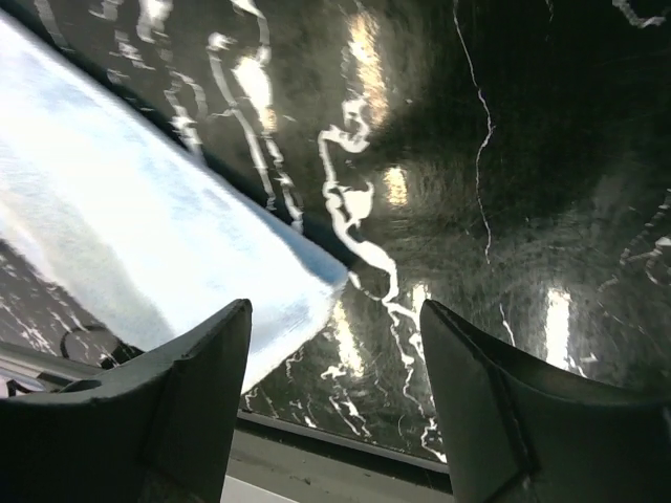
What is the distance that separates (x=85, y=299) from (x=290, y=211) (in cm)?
19.6

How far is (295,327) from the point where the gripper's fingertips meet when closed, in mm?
73

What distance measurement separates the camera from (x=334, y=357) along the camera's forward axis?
252mm

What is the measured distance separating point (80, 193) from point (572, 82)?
0.795 feet

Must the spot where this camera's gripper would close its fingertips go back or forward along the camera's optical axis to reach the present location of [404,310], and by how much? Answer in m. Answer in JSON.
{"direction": "forward", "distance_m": 0.053}

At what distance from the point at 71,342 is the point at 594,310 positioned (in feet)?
1.590

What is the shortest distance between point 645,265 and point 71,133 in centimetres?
25.5

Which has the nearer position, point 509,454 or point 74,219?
point 509,454

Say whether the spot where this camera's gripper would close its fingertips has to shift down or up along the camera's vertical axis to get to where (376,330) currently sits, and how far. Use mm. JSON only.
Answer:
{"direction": "down", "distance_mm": 20}

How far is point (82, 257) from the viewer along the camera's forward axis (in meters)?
0.270

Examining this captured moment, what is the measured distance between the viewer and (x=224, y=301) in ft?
0.782

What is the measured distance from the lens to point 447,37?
12.3 cm

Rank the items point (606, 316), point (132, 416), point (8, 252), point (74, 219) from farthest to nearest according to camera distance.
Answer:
1. point (8, 252)
2. point (74, 219)
3. point (606, 316)
4. point (132, 416)

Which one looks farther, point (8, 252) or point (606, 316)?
point (8, 252)

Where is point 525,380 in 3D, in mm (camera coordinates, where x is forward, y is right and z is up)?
(76, 35, -23)

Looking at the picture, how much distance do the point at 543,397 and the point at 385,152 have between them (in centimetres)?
11.1

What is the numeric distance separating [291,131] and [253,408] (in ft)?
0.857

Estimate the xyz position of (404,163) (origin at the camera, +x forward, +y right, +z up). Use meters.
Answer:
(0.154, 0.024, 0.034)

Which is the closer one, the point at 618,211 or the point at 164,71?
the point at 618,211

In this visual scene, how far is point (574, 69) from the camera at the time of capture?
0.115 m

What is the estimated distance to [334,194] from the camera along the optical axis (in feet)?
0.576

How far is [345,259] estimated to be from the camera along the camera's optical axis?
0.646 ft

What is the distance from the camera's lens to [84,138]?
202 millimetres

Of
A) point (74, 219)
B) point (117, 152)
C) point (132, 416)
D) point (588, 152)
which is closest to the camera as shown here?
point (132, 416)

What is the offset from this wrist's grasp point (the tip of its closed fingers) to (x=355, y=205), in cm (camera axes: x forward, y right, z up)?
(2.6, 0.9, 4.1)

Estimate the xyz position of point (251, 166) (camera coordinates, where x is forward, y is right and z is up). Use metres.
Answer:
(0.185, -0.040, 0.041)

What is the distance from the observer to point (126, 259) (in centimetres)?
25.7
